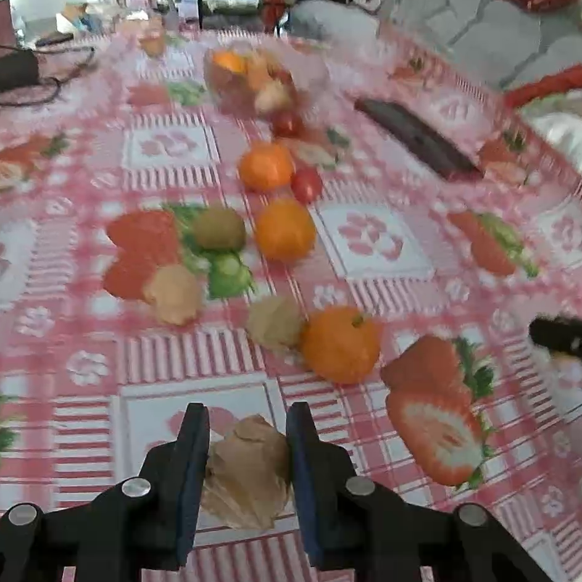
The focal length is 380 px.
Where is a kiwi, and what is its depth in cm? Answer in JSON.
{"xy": [220, 228], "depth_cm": 20.4}
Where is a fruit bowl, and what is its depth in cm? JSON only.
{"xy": [255, 78], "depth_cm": 31.5}
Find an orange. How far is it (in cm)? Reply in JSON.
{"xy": [341, 342], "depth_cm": 15.7}
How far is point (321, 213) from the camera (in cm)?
24.7
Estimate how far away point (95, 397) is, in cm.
15.7
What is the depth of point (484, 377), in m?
0.186
